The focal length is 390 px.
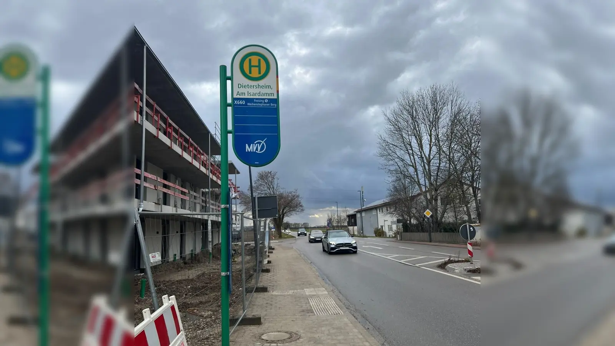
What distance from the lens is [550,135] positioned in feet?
2.92

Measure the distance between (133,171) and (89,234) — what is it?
0.29m

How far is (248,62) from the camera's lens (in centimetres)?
373

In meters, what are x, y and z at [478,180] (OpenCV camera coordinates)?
(0.61, 0.03, 1.39)

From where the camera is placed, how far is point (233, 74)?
368 centimetres

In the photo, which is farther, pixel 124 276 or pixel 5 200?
pixel 124 276

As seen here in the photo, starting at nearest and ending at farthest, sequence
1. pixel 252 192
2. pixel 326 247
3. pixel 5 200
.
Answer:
pixel 5 200 → pixel 252 192 → pixel 326 247

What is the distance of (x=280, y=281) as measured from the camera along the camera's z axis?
11.7 m

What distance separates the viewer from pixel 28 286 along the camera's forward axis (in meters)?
0.73

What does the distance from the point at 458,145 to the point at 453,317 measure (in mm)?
3723

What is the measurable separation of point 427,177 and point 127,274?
3535cm

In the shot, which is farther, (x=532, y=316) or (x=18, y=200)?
(x=532, y=316)

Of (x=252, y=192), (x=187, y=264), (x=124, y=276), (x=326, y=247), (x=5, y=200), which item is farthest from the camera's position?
(x=326, y=247)

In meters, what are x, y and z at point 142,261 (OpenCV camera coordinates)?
(-3.06, 1.64, 7.25)

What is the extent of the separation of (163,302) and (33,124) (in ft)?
9.74

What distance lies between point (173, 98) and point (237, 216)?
8.40m

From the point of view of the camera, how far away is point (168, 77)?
13.0 metres

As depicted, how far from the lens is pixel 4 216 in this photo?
2.29 ft

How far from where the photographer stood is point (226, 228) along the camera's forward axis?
362 cm

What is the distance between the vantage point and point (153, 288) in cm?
489

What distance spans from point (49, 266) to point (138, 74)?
37.5 ft

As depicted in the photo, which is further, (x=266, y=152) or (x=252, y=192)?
(x=252, y=192)

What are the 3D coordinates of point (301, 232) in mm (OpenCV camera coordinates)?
(-1131, 11269, 74125)
